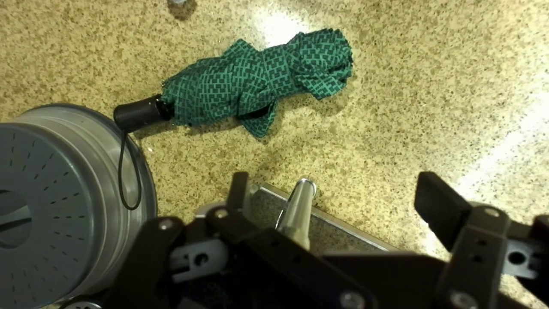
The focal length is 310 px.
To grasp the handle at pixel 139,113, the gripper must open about 30 millimetres.
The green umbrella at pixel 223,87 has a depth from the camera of 325 millimetres.
